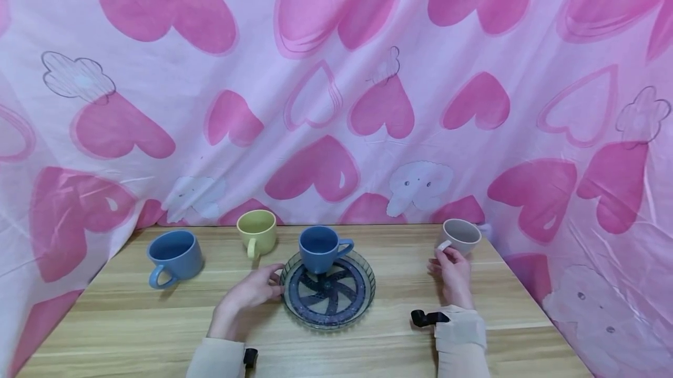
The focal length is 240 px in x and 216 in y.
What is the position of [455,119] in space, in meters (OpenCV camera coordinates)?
(0.281, -0.178, 0.572)

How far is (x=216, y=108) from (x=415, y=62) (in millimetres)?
430

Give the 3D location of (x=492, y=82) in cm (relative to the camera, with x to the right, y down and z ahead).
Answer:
(34.1, -25.3, 53.0)

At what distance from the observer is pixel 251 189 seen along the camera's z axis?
2.046 feet

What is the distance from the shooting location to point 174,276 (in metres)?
0.53

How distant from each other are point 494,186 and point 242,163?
67.8cm

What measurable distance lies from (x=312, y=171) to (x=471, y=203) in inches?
19.45

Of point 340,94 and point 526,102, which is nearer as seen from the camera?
point 340,94

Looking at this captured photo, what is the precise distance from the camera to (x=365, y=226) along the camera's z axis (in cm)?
73.4

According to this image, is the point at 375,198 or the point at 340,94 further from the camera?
the point at 375,198

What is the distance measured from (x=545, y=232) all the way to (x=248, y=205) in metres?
0.75

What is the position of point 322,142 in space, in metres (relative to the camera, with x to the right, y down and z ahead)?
(-0.031, -0.123, 0.588)

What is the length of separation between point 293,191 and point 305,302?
300mm

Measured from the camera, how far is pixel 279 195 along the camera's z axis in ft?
2.18

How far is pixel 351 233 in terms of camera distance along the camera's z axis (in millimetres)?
710

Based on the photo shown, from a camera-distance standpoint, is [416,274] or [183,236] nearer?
[183,236]

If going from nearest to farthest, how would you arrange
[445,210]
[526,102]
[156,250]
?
[156,250] → [526,102] → [445,210]

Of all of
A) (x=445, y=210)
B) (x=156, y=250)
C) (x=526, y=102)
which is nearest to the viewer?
(x=156, y=250)

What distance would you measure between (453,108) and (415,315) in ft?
1.64

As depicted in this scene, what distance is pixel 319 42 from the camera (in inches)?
17.06

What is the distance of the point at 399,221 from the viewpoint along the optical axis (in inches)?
29.22

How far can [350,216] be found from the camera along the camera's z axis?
716mm

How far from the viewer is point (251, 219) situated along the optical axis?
582mm
